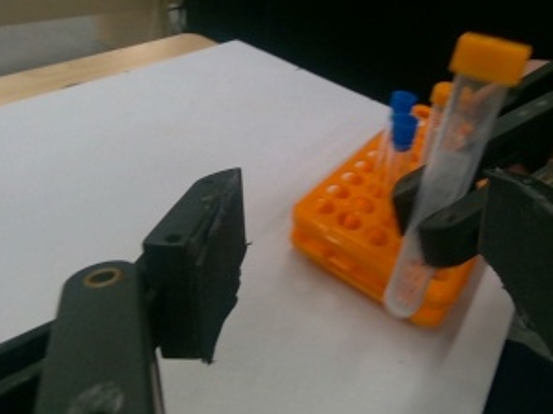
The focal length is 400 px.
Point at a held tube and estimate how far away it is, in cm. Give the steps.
Position in the image: (450, 164)
Edges: (389, 311), (497, 40)
Apparent span = sqrt((497 - 389)^2 + (311 - 40)^2) = 292 px
Actual span ≈ 11.0 cm
Depth = focal length * actual span / apparent span = 400 * 11.0 / 292 = 15.1 cm
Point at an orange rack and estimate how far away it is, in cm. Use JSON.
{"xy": [347, 219], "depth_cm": 29.2}
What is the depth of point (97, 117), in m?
0.414
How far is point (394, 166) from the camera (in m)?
0.258
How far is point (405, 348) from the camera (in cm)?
26.9
